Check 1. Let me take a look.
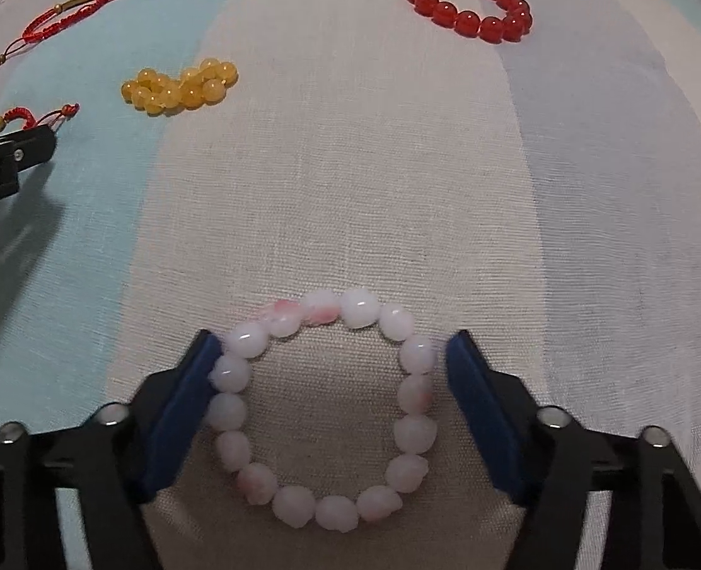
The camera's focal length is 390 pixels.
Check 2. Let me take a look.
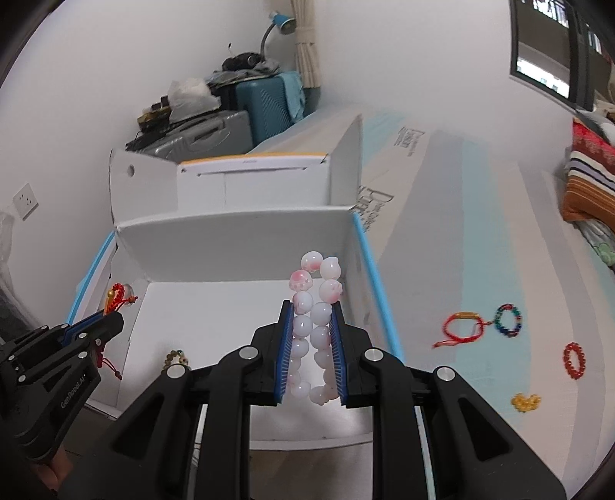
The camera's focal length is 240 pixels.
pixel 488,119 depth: 76.5 cm
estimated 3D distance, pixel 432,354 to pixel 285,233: 24.3 cm
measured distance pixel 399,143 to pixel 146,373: 98.6 cm
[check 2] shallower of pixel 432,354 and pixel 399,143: pixel 432,354
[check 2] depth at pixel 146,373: 22.5 cm
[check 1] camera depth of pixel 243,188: 13.3 cm
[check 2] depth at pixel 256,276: 33.8 cm
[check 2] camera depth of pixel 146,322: 28.0 cm
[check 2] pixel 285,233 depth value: 28.8 cm
